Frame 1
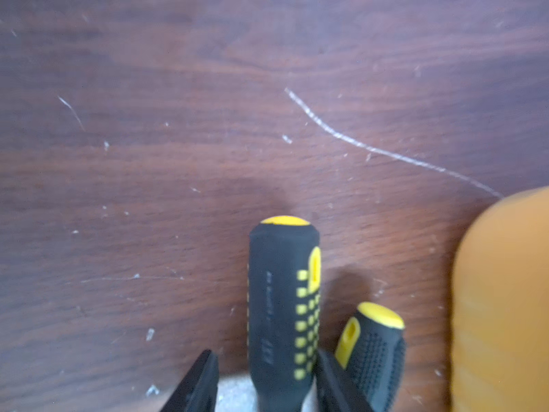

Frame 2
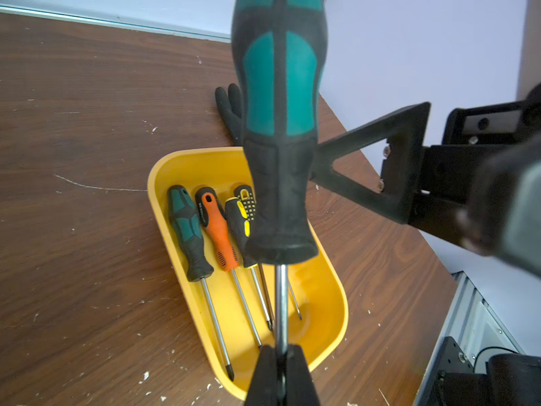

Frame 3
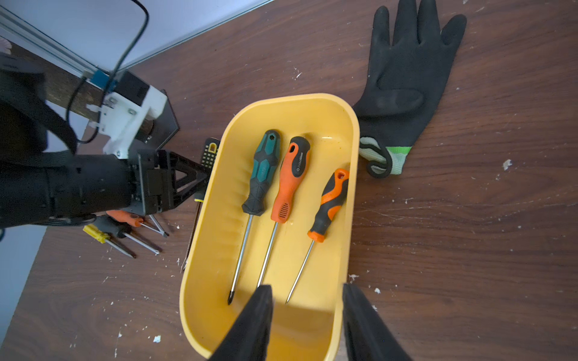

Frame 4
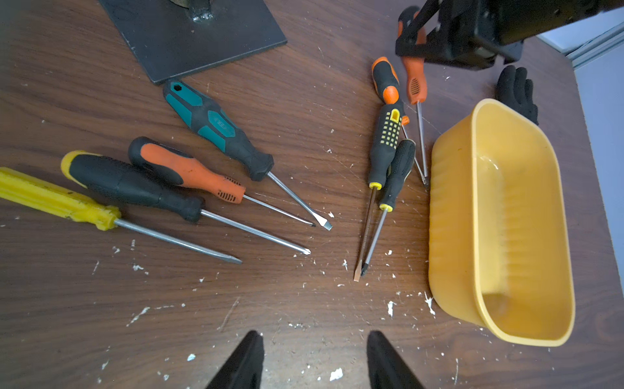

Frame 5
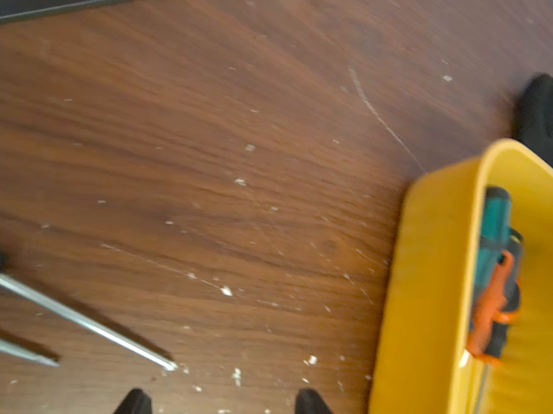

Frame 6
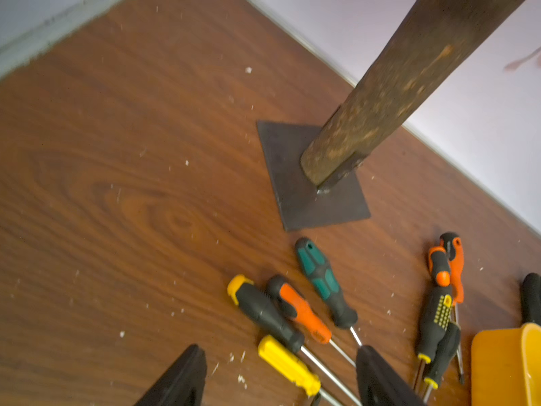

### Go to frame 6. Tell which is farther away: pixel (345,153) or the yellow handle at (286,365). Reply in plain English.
Given pixel (345,153) and the yellow handle at (286,365), the farther one from the lens is pixel (345,153).

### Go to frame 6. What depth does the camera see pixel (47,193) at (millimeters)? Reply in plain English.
The camera's distance to pixel (47,193) comes out to 201 mm.

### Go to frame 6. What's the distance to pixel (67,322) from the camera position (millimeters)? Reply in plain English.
As far as I can tell, pixel (67,322) is 172 mm from the camera.

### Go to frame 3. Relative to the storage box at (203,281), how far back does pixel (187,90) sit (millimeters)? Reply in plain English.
Relative to the camera, pixel (187,90) is deeper than the storage box at (203,281) by 224 mm.

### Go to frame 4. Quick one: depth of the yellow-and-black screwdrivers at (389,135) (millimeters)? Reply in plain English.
The yellow-and-black screwdrivers at (389,135) are at a depth of 244 mm.

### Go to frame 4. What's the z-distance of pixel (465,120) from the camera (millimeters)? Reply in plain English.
Pixel (465,120) has a depth from the camera of 242 mm.

